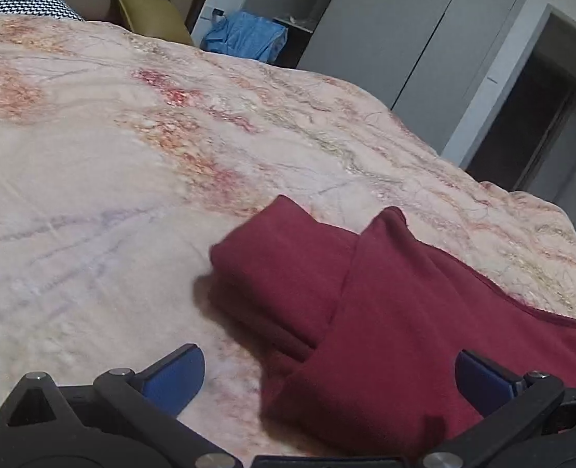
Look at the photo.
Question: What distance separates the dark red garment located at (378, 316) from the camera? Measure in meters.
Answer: Looks like 0.201 m.

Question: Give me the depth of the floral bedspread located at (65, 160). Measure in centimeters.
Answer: I'd say 22.7 cm.

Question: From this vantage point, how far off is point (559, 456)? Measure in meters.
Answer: Close to 0.048 m.

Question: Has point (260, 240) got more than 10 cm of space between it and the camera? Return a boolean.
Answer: True

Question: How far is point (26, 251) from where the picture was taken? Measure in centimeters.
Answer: The depth is 14.9 cm.

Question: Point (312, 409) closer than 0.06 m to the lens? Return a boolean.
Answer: False

